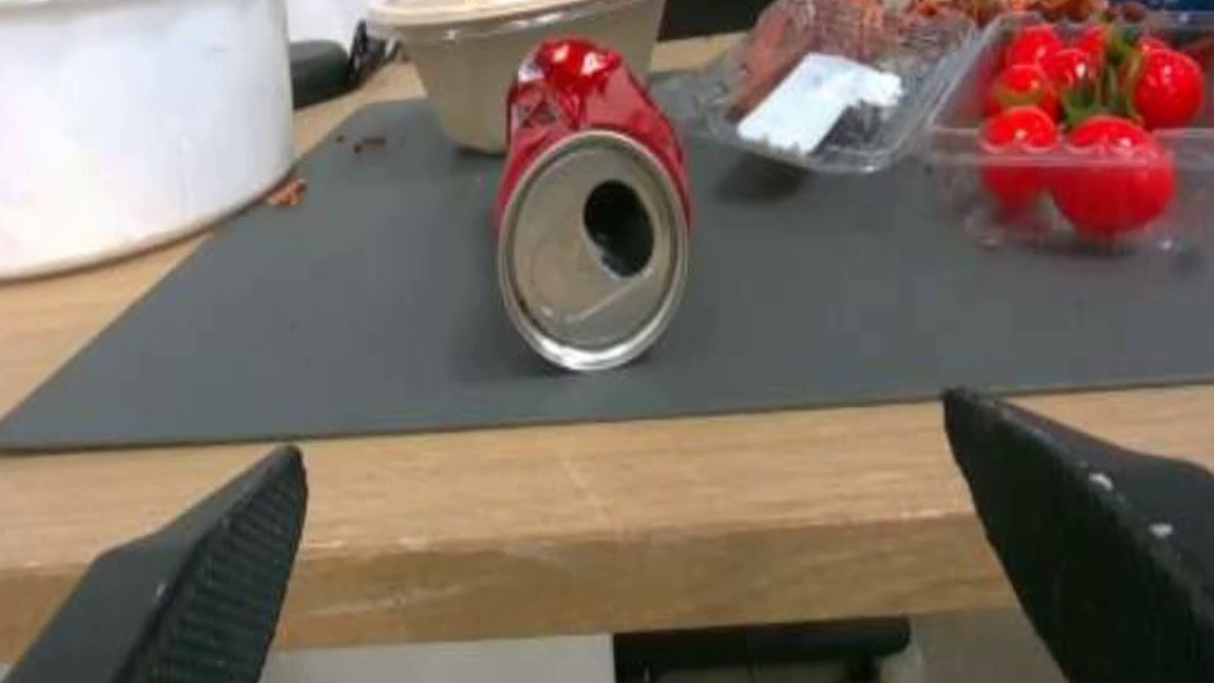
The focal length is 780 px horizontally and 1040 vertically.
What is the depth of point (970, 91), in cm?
31.7
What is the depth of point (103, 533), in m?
0.195
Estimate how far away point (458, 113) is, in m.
0.413
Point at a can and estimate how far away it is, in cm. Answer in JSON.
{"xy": [595, 208], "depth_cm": 22.4}
